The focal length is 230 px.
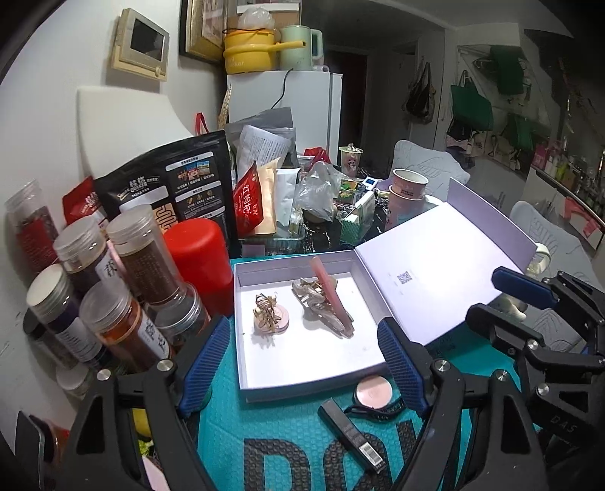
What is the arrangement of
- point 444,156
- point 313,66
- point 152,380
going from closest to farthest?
1. point 152,380
2. point 444,156
3. point 313,66

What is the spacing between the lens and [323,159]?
80.0 centimetres

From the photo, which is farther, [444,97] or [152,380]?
[444,97]

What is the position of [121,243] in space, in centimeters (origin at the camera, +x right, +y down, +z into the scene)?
(-17.9, -1.2, 18.1)

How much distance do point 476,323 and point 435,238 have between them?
0.29m

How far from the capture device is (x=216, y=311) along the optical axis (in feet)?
1.13

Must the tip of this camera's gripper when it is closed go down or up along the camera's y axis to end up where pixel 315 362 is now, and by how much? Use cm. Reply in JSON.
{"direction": "down", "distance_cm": 12.0}

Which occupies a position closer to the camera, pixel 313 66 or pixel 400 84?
pixel 313 66

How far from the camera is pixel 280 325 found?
34.6cm

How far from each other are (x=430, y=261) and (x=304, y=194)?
0.926ft

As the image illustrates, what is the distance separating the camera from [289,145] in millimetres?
554

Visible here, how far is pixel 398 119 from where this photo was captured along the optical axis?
231.2cm

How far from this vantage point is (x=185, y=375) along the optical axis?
0.224ft

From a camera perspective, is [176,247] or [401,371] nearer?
[401,371]

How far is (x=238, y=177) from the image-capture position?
2.038 ft

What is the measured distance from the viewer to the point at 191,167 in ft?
1.10

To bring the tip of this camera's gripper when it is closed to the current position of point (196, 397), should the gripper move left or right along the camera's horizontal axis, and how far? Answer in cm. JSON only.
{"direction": "left", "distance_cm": 3.9}

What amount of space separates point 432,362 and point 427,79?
8.199 feet

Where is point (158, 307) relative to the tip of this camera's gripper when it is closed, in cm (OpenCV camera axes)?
(-16.8, 2.6, 10.2)

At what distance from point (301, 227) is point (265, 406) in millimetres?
352

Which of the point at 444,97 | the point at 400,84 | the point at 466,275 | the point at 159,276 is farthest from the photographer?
the point at 400,84

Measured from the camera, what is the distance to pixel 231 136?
1.882 ft

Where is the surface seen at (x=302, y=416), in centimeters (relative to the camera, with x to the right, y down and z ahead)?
(0.2, 20.8, 24.7)

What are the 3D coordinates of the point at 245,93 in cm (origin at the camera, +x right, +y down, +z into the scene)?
(-24.0, -69.6, 80.1)

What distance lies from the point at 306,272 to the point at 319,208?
14.9 cm

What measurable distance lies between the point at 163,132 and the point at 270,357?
1.746 ft

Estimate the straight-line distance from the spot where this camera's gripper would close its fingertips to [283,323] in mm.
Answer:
230
